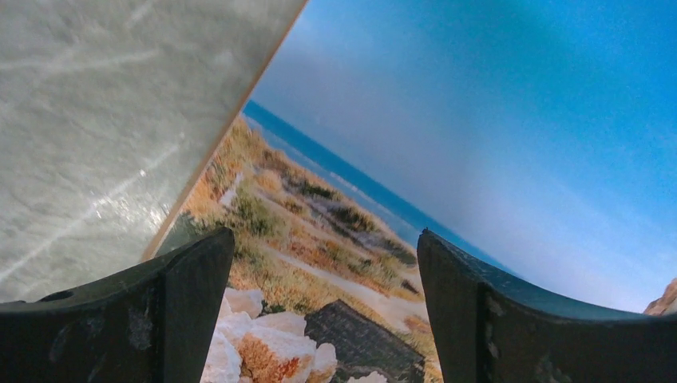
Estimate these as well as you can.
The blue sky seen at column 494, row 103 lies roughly 11 centimetres from the fingertips.
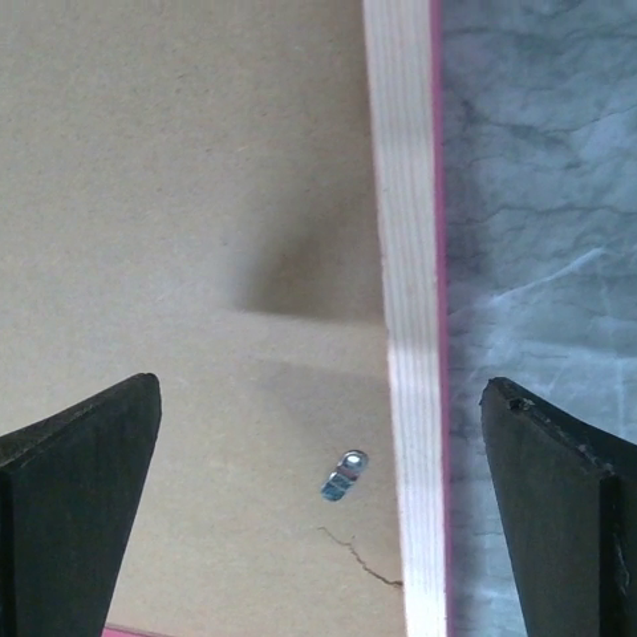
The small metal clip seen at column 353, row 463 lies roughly 5 centimetres from the fingertips.
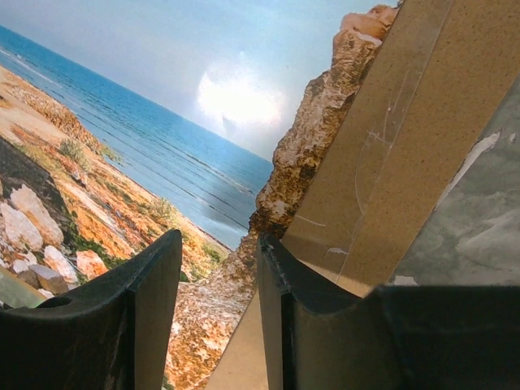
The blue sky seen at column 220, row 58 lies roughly 7 centimetres from the fingertips.
